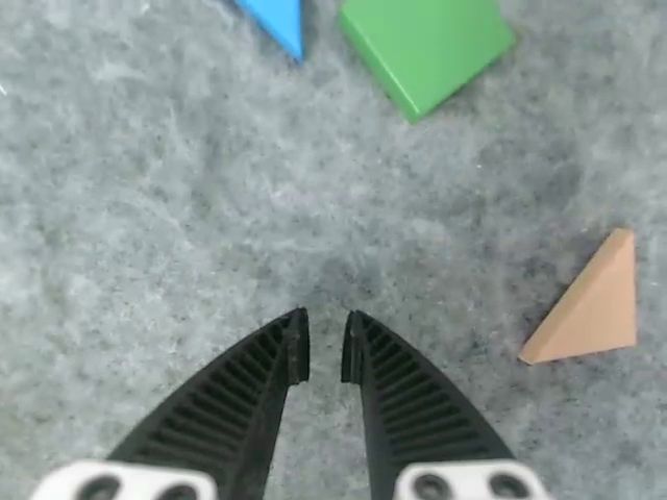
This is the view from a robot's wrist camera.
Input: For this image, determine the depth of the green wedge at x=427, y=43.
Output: About 0.124 metres
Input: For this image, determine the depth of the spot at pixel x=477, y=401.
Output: About 0.144 metres
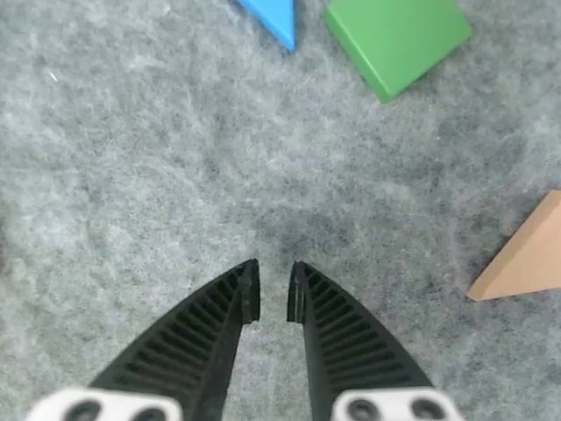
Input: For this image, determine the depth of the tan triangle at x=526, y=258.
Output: About 0.138 metres
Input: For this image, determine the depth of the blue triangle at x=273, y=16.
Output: About 0.123 metres
